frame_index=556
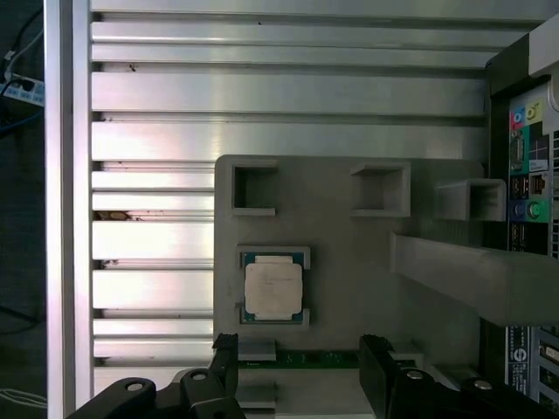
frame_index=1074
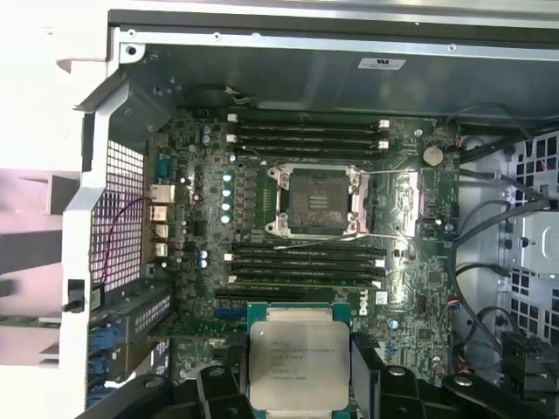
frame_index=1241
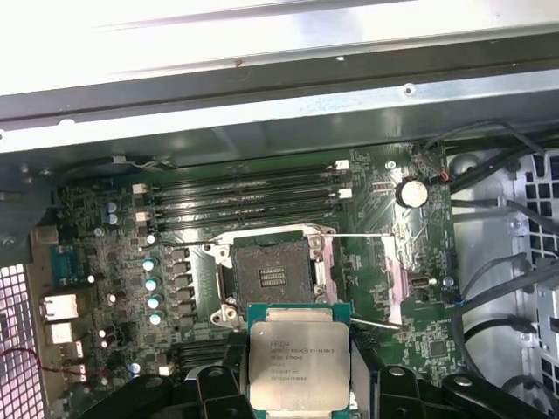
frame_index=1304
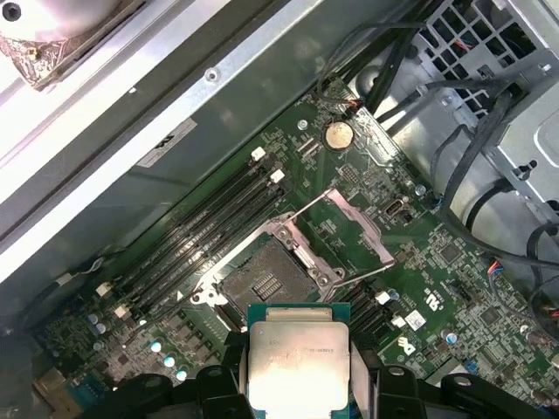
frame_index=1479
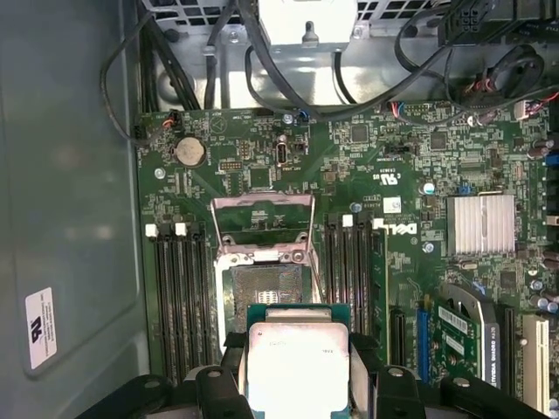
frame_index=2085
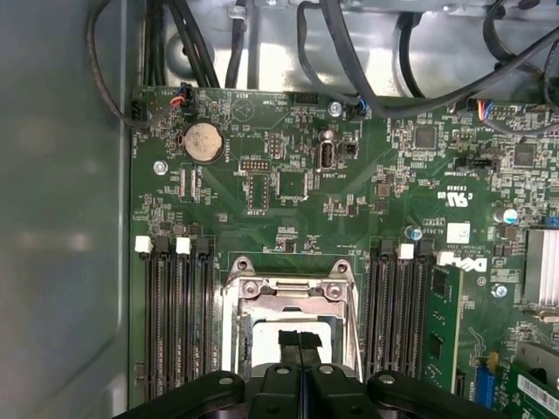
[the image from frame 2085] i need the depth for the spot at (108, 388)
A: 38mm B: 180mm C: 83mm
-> B
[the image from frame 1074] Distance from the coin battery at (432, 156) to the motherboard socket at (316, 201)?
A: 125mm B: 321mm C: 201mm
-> A
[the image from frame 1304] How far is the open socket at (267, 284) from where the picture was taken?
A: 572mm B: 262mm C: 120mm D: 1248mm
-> B
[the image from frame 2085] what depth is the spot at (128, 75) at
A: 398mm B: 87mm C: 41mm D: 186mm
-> D
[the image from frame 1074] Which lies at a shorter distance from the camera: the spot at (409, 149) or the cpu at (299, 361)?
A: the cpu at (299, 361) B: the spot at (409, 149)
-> A
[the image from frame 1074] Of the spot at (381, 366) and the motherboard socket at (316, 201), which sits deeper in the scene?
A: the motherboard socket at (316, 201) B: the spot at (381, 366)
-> A
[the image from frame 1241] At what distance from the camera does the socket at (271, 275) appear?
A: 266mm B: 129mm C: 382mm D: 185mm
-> A
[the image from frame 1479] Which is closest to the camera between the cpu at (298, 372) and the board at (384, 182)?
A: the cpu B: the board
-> A
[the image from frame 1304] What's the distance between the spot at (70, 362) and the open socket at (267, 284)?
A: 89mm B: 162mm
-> B
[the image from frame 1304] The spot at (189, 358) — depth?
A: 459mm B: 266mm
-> B
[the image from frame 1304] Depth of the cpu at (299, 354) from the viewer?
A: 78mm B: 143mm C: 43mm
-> B
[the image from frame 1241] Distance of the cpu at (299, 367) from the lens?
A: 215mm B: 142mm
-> B
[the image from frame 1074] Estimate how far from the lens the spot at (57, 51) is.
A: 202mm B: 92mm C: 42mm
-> A
